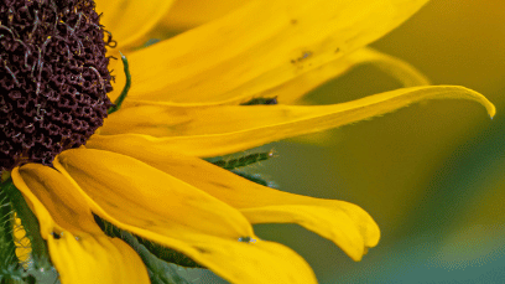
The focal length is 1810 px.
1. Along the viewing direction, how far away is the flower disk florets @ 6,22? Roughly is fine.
The camera sees the flower disk florets @ 6,22 at a depth of 120 millimeters.
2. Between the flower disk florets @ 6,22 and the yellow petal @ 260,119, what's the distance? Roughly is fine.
The actual distance between the flower disk florets @ 6,22 and the yellow petal @ 260,119 is close to 18 millimeters.
